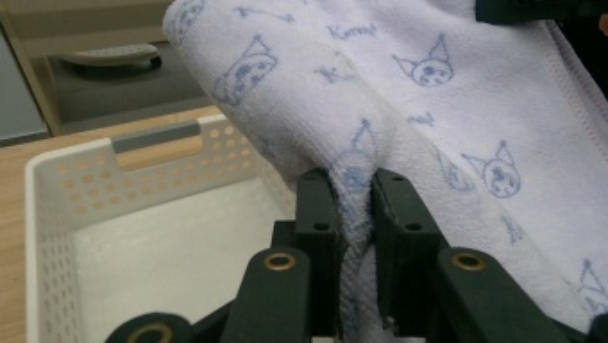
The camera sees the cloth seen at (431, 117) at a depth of 17.3 centimetres.
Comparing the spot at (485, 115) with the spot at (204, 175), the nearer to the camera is the spot at (485, 115).
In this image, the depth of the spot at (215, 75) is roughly 13.7 centimetres.
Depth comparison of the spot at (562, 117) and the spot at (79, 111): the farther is the spot at (79, 111).
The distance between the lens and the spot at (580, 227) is 16.4 centimetres.
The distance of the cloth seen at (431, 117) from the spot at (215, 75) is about 9.5 centimetres.
